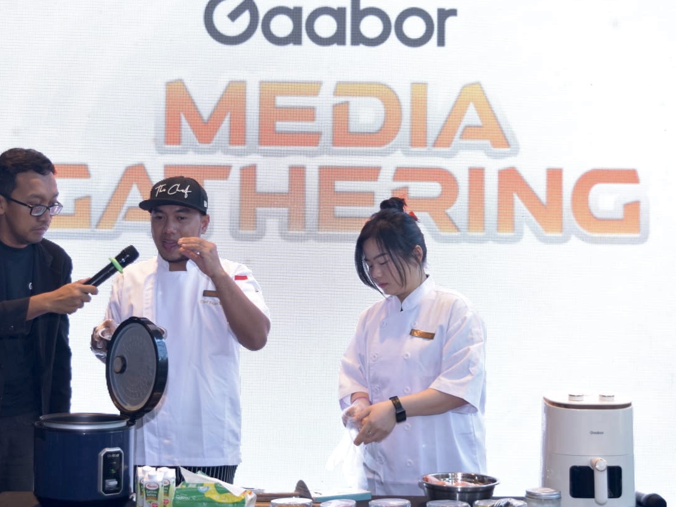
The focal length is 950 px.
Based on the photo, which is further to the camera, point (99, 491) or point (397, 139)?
point (397, 139)

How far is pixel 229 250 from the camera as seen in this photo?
3849 millimetres

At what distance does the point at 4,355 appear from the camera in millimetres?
2877

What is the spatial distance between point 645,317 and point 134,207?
82.8 inches

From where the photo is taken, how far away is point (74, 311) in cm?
267

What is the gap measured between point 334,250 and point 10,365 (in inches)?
56.3

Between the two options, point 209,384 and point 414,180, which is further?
point 414,180

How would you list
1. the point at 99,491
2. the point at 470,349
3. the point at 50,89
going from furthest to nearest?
the point at 50,89 > the point at 470,349 > the point at 99,491

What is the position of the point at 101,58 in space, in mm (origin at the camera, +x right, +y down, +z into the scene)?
(-962, -793, 3829)

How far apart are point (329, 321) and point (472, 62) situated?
47.3 inches

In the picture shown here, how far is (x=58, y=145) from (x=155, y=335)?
1.89m

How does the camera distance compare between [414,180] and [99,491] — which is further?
[414,180]

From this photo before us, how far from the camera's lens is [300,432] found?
3.82 m

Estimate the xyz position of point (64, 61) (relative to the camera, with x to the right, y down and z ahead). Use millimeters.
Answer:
(-1111, -780, 3822)

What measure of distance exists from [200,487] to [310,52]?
2223 millimetres

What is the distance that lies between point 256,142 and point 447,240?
869mm

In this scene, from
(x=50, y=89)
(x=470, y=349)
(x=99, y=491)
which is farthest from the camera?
(x=50, y=89)

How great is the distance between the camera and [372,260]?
8.96 feet

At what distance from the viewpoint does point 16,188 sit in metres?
2.97

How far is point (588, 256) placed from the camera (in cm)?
387

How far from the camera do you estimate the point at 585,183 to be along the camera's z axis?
3.88 metres

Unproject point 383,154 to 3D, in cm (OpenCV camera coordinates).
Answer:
(18, -40, 386)

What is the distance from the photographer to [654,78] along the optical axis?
3867mm
